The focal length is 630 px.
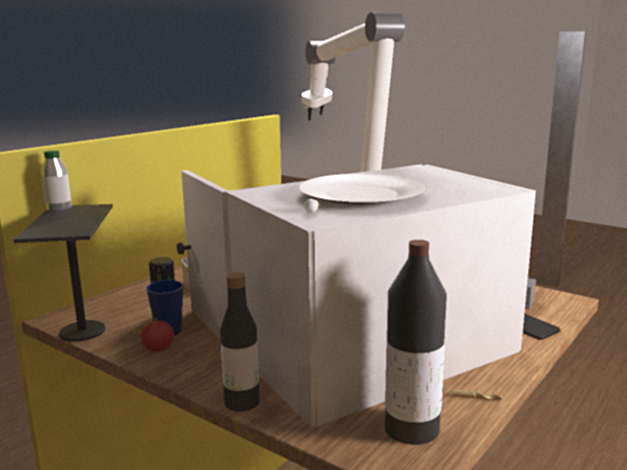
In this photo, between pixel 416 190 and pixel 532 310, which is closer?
pixel 416 190

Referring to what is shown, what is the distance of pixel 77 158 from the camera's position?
4.771 feet

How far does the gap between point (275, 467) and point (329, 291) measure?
1529 mm

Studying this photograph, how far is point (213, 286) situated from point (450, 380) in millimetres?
504

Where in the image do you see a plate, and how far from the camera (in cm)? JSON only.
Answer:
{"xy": [362, 188], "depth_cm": 116.3}

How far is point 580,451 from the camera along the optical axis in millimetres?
2331

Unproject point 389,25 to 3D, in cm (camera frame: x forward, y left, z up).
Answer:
(142.6, -17.3, 47.7)

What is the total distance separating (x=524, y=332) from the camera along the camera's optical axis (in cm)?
130.8

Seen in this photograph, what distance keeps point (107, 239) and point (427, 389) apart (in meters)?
0.940

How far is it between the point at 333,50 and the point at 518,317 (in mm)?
888

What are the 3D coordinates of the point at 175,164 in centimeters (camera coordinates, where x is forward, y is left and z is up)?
(168.0, 36.3, 18.6)

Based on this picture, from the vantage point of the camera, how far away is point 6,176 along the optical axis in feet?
4.380

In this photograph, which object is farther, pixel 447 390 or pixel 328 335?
pixel 447 390

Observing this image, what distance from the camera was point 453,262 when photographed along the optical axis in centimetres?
107.9

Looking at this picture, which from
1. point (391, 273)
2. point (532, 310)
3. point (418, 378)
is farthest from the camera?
point (532, 310)

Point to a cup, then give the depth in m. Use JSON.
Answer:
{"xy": [167, 302], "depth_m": 1.301}

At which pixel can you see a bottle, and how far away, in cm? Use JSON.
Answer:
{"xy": [239, 349], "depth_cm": 102.3}

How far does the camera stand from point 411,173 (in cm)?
131.3

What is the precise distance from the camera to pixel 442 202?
107.3 centimetres

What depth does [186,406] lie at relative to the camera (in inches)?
43.67
